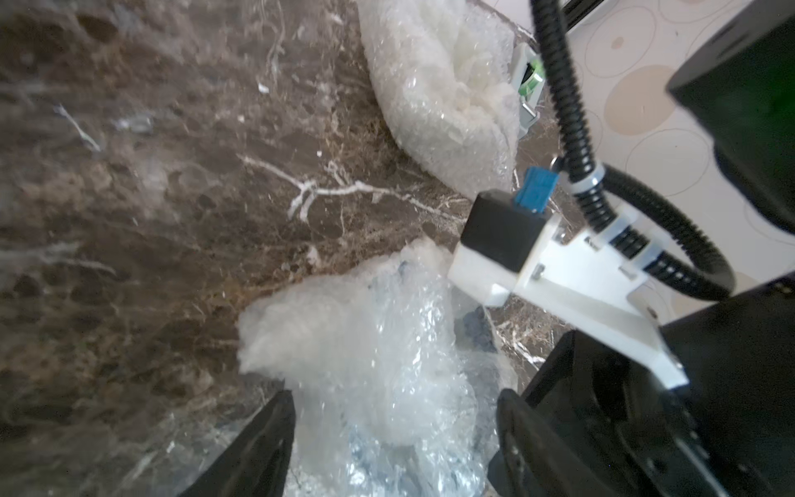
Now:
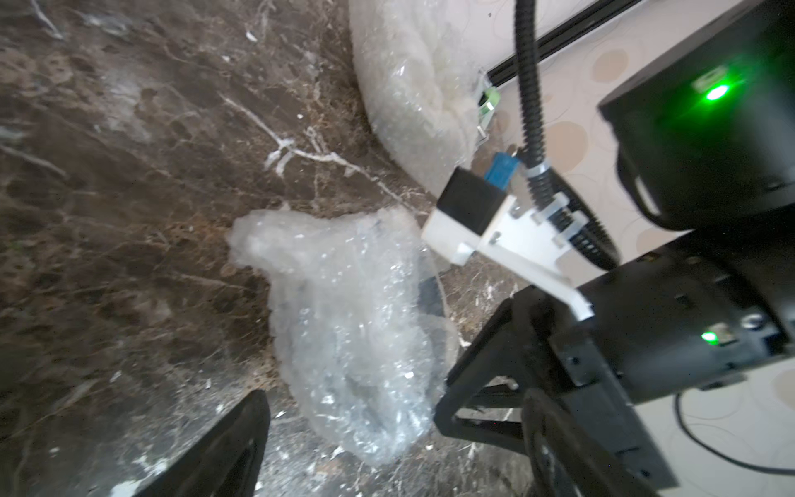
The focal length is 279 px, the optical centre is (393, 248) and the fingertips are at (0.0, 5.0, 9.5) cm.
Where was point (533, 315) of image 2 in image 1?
[599, 369]
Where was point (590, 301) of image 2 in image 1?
[682, 360]
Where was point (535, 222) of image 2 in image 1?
[592, 247]
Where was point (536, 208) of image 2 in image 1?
[592, 229]
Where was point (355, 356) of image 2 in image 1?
[383, 422]
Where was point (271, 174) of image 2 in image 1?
[295, 221]
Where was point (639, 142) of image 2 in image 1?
[743, 135]
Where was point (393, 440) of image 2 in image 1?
out of view
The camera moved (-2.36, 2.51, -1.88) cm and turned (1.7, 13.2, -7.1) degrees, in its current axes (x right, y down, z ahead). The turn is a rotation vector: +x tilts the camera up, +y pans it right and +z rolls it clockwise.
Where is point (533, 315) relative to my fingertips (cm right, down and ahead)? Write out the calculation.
Match in image 1: (599, 369)
Lens distortion: small
With the camera's turn undone = (599, 369) rotated by (-1.7, -13.2, 7.1) degrees = (501, 382)
Shift in y = 382 − 315 = 67 px
Pixels from centre = 382 − 248 = 134 px
Depth = (focal length × move down − pixels from centre × move ahead) ÷ shift = (279 × 2.51 − 134 × (-1.88)) ÷ 67 = (700.29 − (-251.92)) ÷ 67 = 952.21 ÷ 67 = 14.2 cm
Right of the camera ≈ 7.1 cm
Down from the camera ≈ 3.2 cm
From the fingertips = (right, down, depth) − fingertips = (7.1, 3.2, 14.2) − (0.0, 5.0, 9.5) = (7.1, -1.8, 4.7) cm
Would the fingertips close on that exact spot? no
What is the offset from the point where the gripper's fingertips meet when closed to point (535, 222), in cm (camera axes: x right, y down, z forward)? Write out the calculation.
Match in image 1: (592, 247)
Lens distortion: small
With the camera's turn undone = (592, 247) rotated by (-1.7, -13.2, 7.1) degrees = (506, 273)
Shift in y = 273 − 222 = 51 px
Pixels from centre = 273 − 248 = 25 px
Depth = (focal length × move down − pixels from centre × move ahead) ÷ shift = (279 × 2.51 − 25 × (-1.88)) ÷ 51 = (700.29 − (-47)) ÷ 51 = 747.29 ÷ 51 = 14.7 cm
Right of the camera = (x − centre x) × depth ÷ focal length = (535 − 393) × 14.7 ÷ 279 = 7.5 cm
Down from the camera = (y − centre y) × depth ÷ focal length = (222 − 248) × 14.7 ÷ 279 = -1.4 cm
From the fingertips = (right, down, depth) − fingertips = (7.5, -1.4, 14.7) − (0.0, 5.0, 9.5) = (7.5, -6.4, 5.2) cm
Would the fingertips close on that exact spot? no
